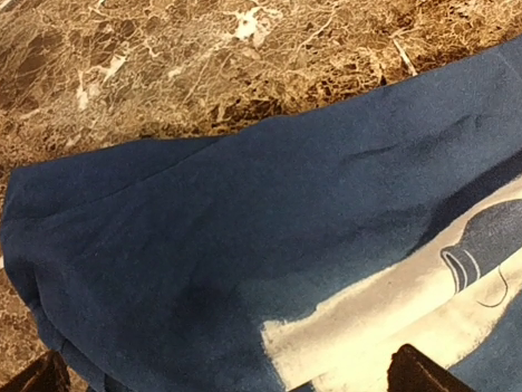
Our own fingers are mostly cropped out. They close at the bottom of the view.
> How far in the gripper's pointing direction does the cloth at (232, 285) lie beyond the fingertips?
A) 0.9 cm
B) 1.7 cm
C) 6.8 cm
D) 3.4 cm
C)
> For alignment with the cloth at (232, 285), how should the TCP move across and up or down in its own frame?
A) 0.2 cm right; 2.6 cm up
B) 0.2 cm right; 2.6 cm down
B)
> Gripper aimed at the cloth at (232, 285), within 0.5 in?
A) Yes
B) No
B)
